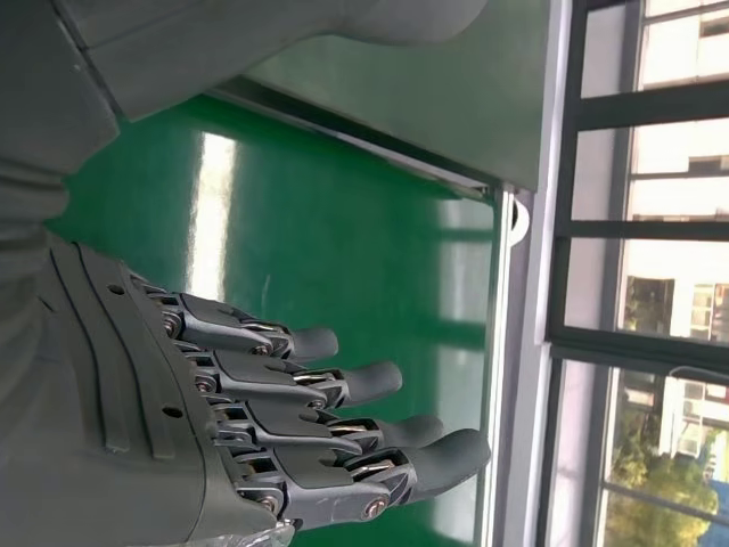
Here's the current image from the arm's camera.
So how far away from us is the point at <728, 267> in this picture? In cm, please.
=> Estimated at 217.0 centimeters.
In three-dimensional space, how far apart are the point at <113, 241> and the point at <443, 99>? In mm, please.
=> Roughly 323 millimeters.
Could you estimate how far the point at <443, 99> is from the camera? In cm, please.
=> Roughly 48.0 centimeters from the viewpoint.
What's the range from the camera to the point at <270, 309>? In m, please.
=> About 0.433 meters.
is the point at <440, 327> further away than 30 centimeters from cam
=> Yes.
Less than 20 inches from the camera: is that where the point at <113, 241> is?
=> Yes.
